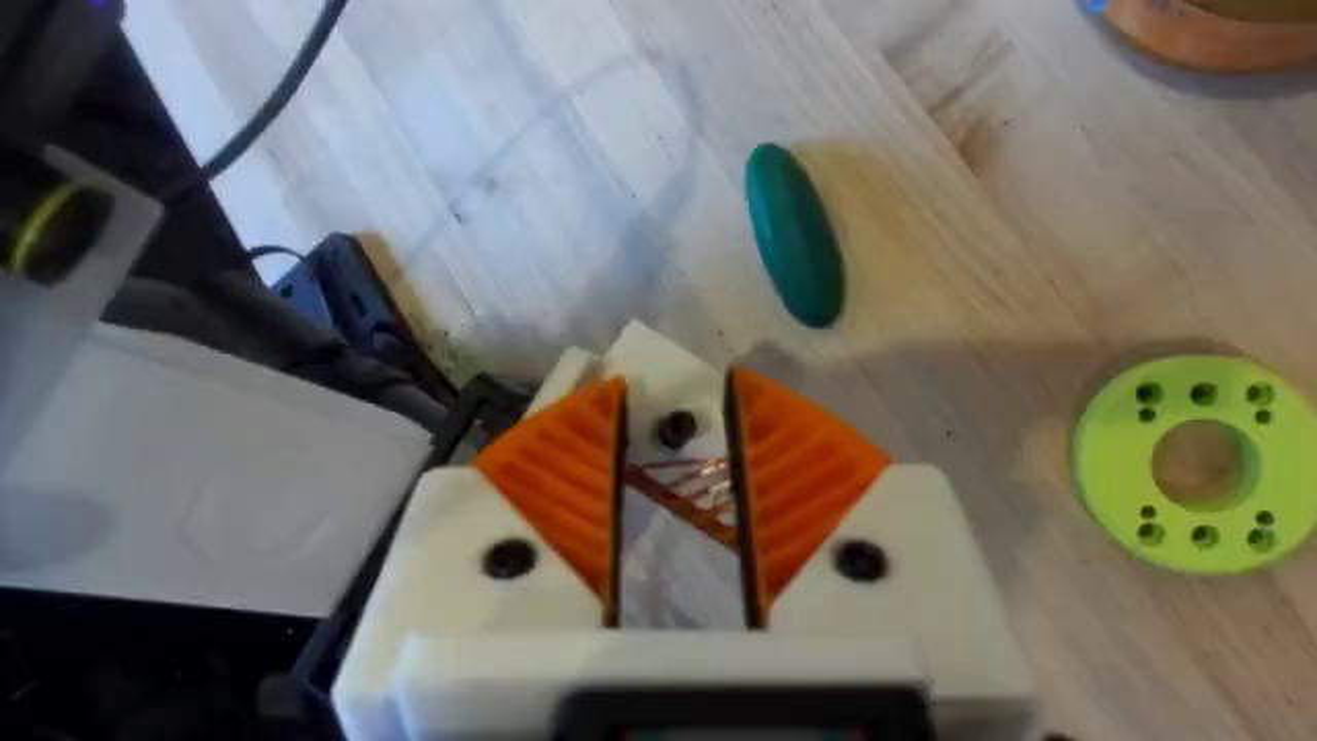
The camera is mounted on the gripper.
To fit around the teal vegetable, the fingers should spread 4 centimetres.
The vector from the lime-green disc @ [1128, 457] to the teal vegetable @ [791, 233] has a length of 17 centimetres.
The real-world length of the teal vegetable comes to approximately 9 centimetres.
